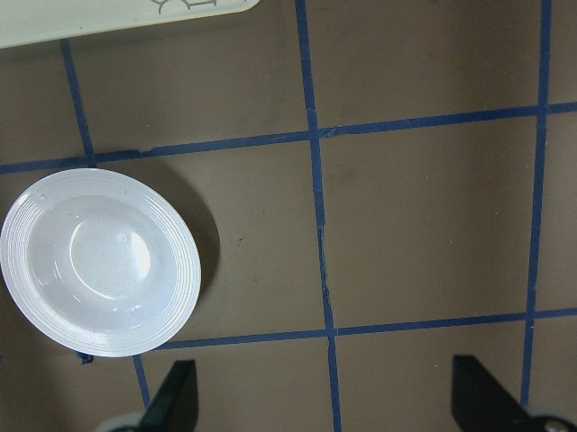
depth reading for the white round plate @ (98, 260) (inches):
19.1
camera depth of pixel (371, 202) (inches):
18.2
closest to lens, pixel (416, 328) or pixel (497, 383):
pixel (497, 383)
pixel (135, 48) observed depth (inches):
16.7
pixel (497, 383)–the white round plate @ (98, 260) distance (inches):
18.1
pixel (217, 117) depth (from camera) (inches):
17.4
